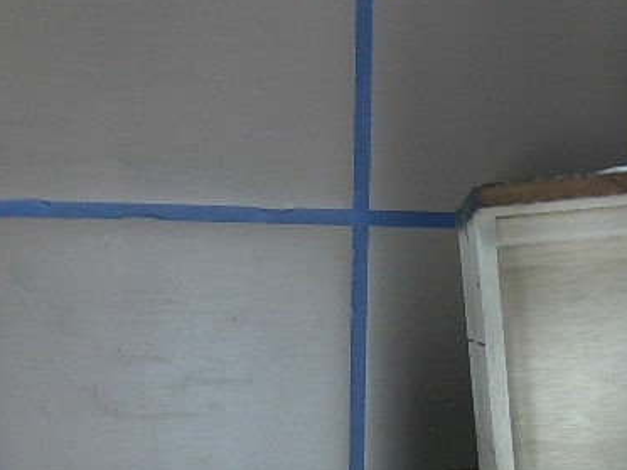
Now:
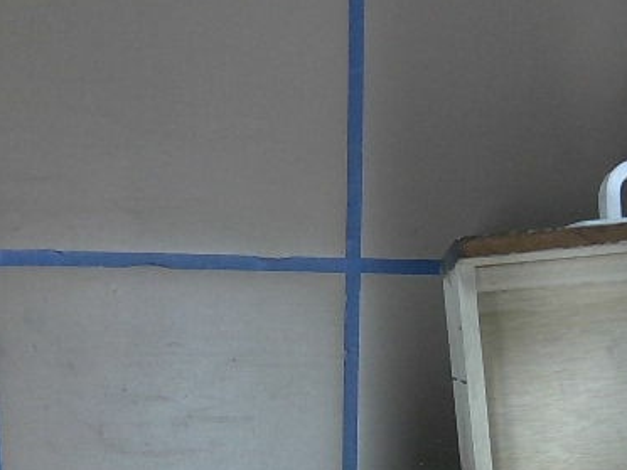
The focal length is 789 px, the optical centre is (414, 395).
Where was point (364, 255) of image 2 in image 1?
[373, 207]
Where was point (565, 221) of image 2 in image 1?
[595, 167]
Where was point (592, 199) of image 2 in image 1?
[623, 144]
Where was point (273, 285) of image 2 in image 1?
[276, 239]
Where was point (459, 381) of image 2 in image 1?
[476, 343]
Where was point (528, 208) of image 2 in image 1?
[549, 155]
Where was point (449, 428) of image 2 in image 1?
[462, 392]
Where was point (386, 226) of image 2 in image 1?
[397, 175]
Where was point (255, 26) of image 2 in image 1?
out of view
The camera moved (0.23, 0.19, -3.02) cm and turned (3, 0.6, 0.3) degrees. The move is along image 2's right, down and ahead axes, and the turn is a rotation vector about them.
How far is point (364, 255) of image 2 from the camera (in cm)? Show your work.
In image 1: (373, 207)
Lens distortion: small
Corrected for the turn = (373, 207) rotated by (-3, -0.6, -0.3) degrees = (364, 250)
Disparity in y = 250 − 255 = -5 px, too small to triangulate
Depth ≈ 52.5 cm
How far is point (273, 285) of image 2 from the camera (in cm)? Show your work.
In image 1: (276, 239)
Lens distortion: small
Corrected for the turn = (276, 239) rotated by (-3, -0.6, -0.3) degrees = (268, 282)
Disparity in x = 268 − 273 = -5 px, too small to triangulate
Depth ≈ 52.4 cm
